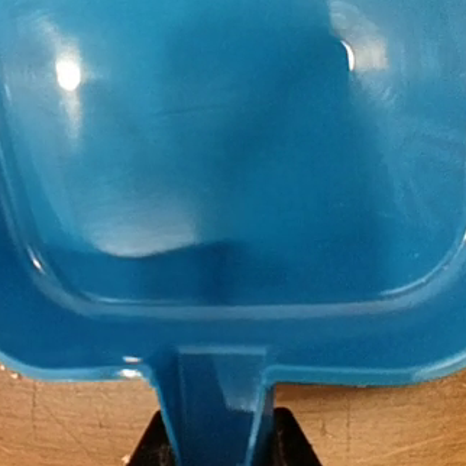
Side offset from my fingertips to the blue dustpan at (240, 122)? Measure in mm. Roughly is fine.
Answer:
right by 3 mm
In the direction the gripper is pointing, how far off is the blue dustpan at (240, 122)? Measure in mm. Roughly is fine.
Answer:
roughly 28 mm
For the gripper to line up with the blue dustpan at (240, 122), what vertical move in the gripper's own frame is needed? Measure in mm. Roughly is fine.
Answer:
up by 58 mm
